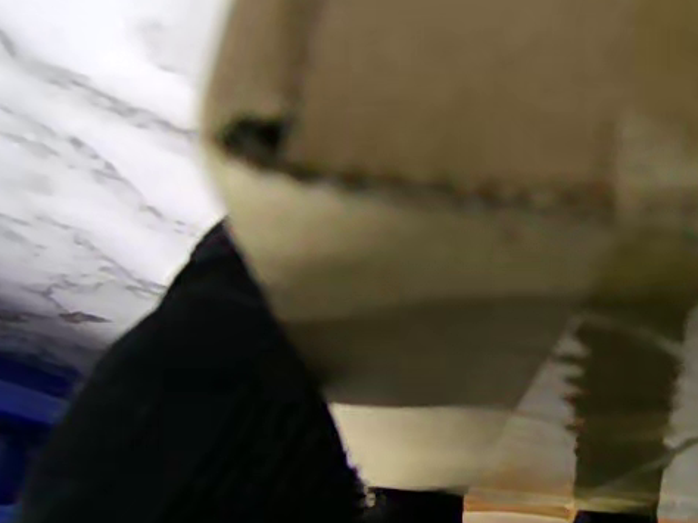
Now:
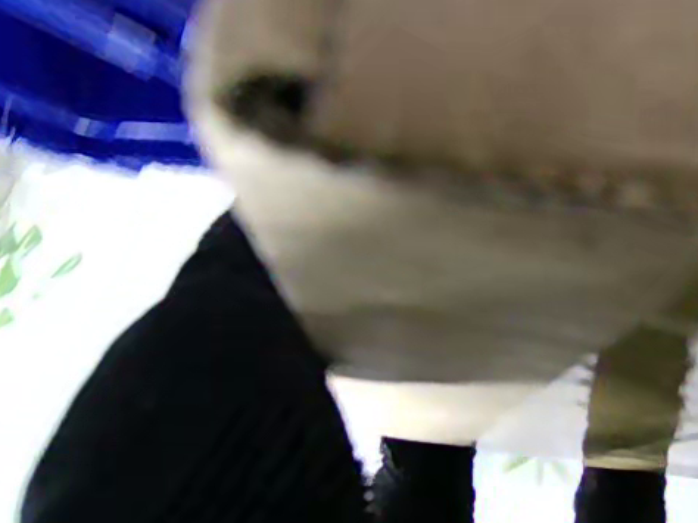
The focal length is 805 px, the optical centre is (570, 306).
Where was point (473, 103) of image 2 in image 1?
moved
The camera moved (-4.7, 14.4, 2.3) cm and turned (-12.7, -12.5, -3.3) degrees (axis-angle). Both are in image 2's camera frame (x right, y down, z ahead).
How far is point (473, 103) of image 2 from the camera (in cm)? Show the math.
In image 1: it moved, so can't triangulate
Depth by eye ~ 4.7 cm
